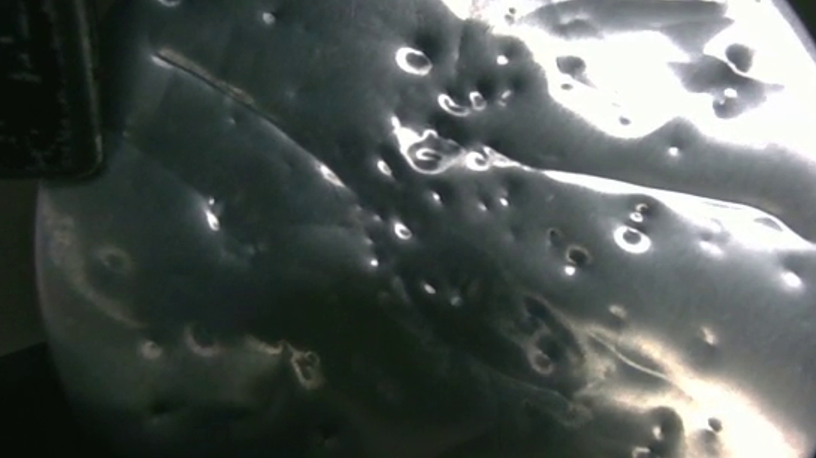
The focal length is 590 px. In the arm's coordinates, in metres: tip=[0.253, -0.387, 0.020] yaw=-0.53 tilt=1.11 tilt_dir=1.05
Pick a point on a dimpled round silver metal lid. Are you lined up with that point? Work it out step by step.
Dimpled round silver metal lid: pixel (466, 238)
Spot straight below the gripper: (436, 261)
Offset right in the picture ≈ 0.006 m
Offset up in the picture ≈ -0.008 m (as if seen from straight overhead; perspective puts the point's pixel above the landing spot)
Picture right, in the arm's axes = (cos(yaw), sin(yaw)) = (cos(-0.53), sin(-0.53)) = (0.863, -0.506)
Picture up, in the arm's axes = (-sin(yaw), cos(yaw)) = (0.506, 0.863)
Move = offset right × picture right + offset up × picture up = 0.006 × (0.863, -0.506) + (-0.008) × (0.506, 0.863) = (0.001, -0.010) m
New position = tip + move = (0.253, -0.387) + (0.001, -0.010) = (0.254, -0.397) m
Length of the move = √(0.001² + (-0.010)²) = 0.010 m
Lined up (within 0.02 m)? 0.010 < 0.02, so yes
